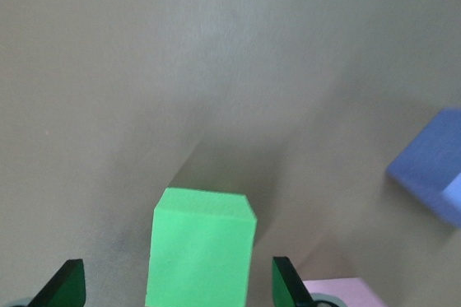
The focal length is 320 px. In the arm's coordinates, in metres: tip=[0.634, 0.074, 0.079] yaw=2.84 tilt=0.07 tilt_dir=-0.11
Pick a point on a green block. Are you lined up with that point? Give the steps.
Green block: pixel (201, 252)
Spot straight below the gripper: (183, 243)
Offset right in the image ≈ 0.010 m
Offset up in the image ≈ -0.005 m
Image right, in the arm's axes = (cos(yaw), sin(yaw)) = (cos(2.84), sin(2.84)) = (-0.955, 0.297)
Image up, in the arm's axes = (-sin(yaw), cos(yaw)) = (-0.297, -0.955)
Move = offset right × image right + offset up × image up = 0.010 × (-0.955, 0.297) + (-0.005) × (-0.297, -0.955) = (-0.008, 0.008) m
Target = tip + move = (0.634, 0.074) + (-0.008, 0.008) = (0.626, 0.082) m
Distance to move = √((-0.008)² + 0.008²) = 0.011 m
Lined up (within 0.02 m)? 0.011 < 0.02, so yes
